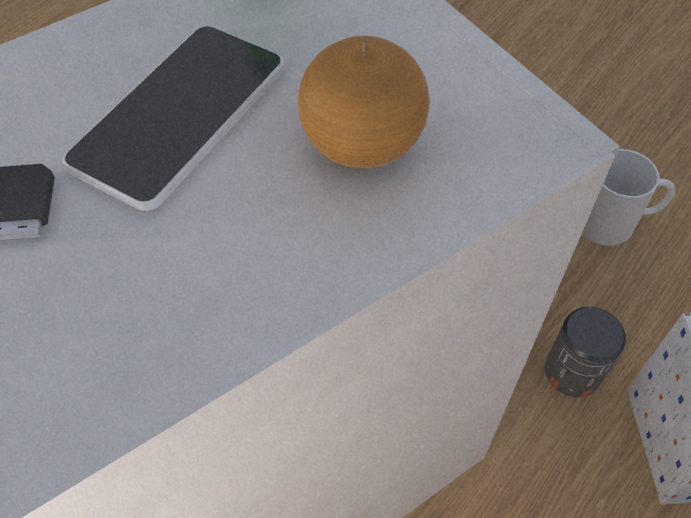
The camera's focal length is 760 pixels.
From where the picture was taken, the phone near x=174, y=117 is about 47.7 cm away.
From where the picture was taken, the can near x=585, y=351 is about 88.6 cm away.
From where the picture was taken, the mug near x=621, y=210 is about 103.3 cm away.
